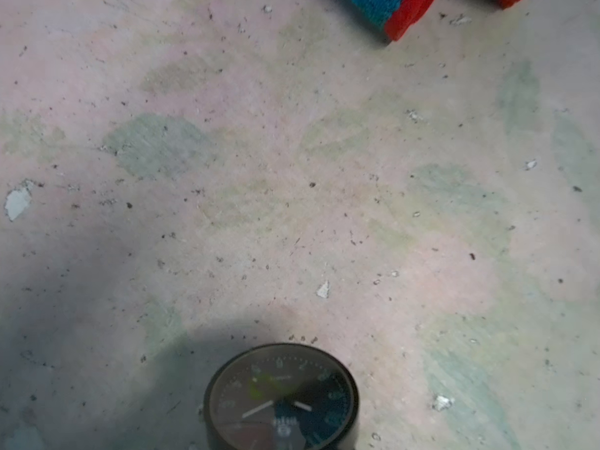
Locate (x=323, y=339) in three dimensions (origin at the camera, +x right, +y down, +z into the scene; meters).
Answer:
(0.009, 0.043, 0.130)

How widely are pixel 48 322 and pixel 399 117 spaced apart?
0.170 meters

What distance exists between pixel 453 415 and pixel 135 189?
0.156 metres

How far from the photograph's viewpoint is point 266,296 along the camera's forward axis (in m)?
0.133

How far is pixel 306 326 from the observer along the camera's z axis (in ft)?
0.429

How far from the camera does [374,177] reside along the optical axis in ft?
0.495

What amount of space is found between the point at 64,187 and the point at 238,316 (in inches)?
3.57

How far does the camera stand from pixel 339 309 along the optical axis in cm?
13.4

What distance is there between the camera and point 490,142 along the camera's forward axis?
0.527ft

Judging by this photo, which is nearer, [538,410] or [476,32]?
[538,410]

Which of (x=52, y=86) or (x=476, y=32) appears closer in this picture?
(x=52, y=86)

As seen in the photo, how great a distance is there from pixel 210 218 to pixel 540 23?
189 mm

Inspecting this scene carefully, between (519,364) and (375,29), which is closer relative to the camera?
(519,364)

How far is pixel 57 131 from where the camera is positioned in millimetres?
146

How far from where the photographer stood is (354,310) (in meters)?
0.134

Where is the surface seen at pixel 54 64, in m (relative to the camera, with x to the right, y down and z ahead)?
(-0.114, -0.069, 0.155)

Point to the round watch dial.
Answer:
(281, 409)

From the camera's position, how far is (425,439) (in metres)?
0.123
